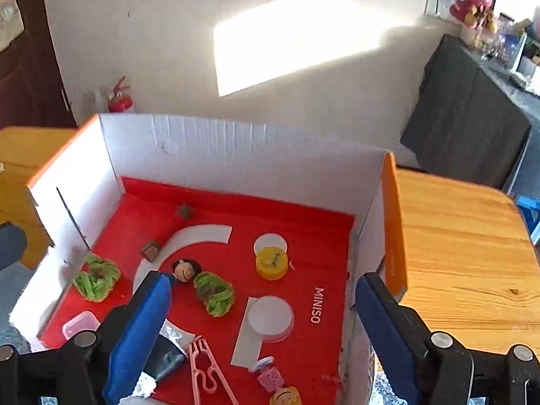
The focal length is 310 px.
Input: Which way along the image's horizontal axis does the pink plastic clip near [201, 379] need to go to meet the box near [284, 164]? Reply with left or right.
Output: right
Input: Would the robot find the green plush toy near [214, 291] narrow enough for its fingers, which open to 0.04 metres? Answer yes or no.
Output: yes
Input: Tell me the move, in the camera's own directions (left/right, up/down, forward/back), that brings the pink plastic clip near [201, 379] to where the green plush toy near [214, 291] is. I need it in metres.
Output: 0.01 metres right, then 0.06 metres up, then 0.04 metres forward
